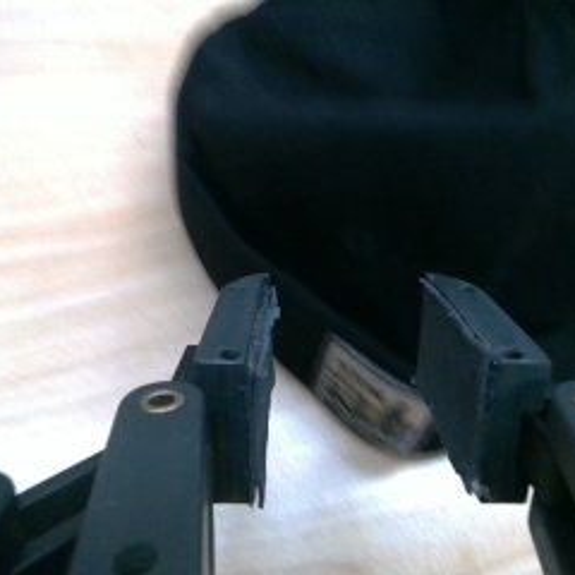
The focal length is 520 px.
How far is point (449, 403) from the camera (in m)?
0.089
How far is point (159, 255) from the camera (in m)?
0.183
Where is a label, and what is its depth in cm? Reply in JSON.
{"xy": [372, 401], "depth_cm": 13.9}
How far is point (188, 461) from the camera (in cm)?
5.9
